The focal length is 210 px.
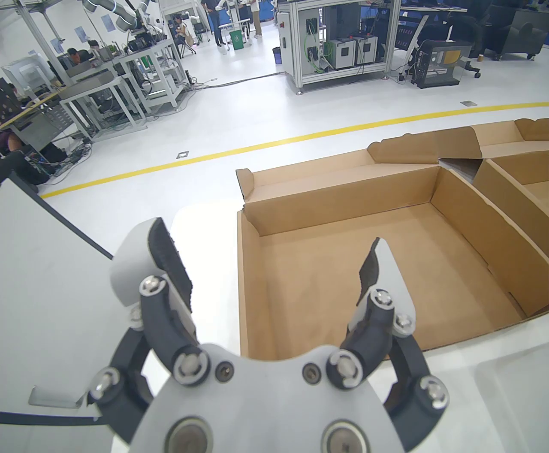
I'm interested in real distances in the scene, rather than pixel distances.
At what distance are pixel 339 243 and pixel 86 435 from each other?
64.2 centimetres

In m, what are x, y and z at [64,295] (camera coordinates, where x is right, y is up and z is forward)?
(-0.429, -0.140, 0.403)

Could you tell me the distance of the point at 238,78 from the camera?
144.06 inches

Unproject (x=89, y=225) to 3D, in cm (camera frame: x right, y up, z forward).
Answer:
(-146.6, 3.0, 162.1)

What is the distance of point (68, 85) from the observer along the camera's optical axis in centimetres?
284.0

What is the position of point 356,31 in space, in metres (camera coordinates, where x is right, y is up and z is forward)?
(1.245, 2.767, 2.675)

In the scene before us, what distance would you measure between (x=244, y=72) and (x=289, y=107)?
2.145 meters

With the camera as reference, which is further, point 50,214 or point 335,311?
point 50,214

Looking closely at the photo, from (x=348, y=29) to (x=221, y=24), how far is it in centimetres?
457.0

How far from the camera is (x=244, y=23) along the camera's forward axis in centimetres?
522.4

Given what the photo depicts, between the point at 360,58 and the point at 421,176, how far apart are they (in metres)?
3.086

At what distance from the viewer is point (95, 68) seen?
2.816 metres

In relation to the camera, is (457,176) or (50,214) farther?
(50,214)

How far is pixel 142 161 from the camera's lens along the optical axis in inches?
87.48

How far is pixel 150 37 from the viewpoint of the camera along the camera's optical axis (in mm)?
2832

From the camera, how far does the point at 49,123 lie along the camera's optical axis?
2.569m

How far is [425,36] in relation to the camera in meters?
2.141

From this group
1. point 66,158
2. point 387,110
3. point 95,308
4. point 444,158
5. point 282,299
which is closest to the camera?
point 282,299

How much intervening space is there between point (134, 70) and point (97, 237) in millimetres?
2965

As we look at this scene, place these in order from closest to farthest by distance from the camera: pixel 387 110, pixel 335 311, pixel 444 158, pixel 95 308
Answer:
pixel 335 311 → pixel 444 158 → pixel 95 308 → pixel 387 110

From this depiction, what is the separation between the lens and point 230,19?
4972mm

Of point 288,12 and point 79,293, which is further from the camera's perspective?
point 288,12

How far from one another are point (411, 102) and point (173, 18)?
19.608 feet
